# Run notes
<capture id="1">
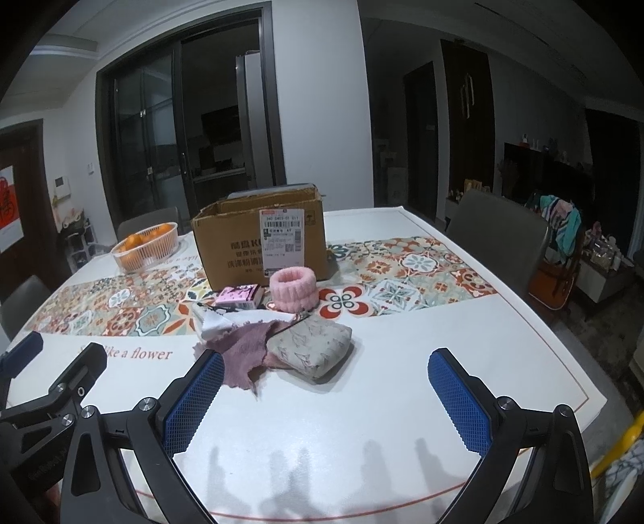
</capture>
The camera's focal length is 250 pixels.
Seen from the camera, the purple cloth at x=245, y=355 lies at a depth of 290 mm.
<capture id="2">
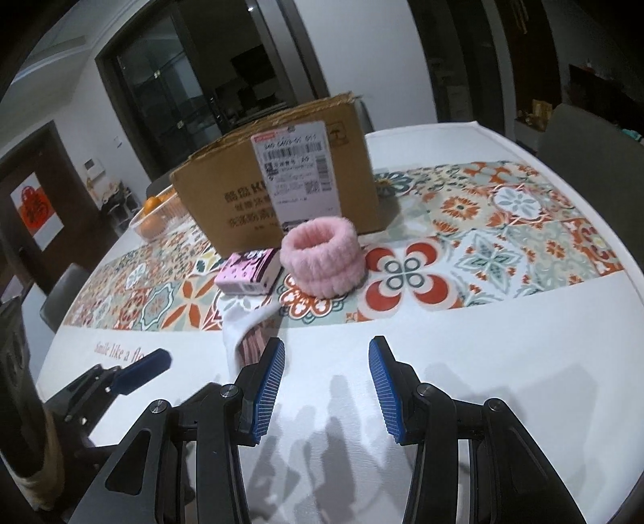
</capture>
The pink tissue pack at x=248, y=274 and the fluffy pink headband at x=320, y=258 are 92 mm apart.
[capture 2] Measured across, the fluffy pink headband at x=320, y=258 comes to 69 mm.
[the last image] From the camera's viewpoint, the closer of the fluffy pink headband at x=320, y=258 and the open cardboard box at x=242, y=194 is the fluffy pink headband.
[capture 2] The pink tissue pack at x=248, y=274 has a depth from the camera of 256 mm.
